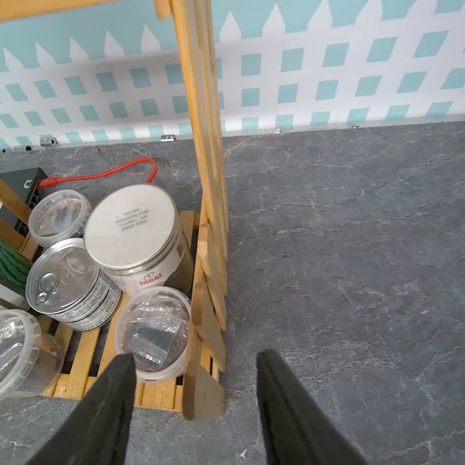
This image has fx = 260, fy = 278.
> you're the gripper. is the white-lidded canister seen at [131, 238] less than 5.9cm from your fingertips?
Nope
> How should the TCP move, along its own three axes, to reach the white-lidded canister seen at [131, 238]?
5.7cm left, then 2.1cm down, then 13.3cm forward
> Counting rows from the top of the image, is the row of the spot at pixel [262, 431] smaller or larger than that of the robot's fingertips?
Larger
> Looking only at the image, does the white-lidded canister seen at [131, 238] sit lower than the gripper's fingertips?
Nope
